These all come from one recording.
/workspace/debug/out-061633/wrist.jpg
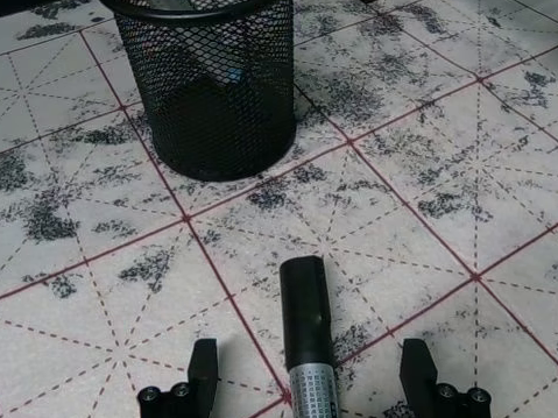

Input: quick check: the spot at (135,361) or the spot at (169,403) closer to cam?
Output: the spot at (169,403)
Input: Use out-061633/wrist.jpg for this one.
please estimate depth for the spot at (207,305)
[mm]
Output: 203 millimeters
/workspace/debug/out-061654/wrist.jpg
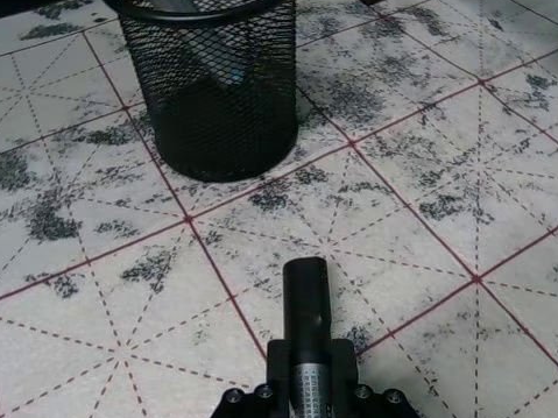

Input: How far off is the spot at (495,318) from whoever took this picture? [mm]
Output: 195 millimeters
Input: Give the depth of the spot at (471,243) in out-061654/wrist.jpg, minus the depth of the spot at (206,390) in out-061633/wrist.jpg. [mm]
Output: 70 millimeters
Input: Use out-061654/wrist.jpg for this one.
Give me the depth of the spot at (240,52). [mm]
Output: 191 millimeters
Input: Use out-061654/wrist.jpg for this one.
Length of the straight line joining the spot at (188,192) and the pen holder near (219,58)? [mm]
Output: 79 millimeters
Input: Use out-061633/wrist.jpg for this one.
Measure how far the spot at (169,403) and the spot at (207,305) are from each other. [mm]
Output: 65 millimeters
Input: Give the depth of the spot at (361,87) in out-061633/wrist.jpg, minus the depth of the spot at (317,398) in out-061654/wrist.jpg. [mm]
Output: 135 millimeters
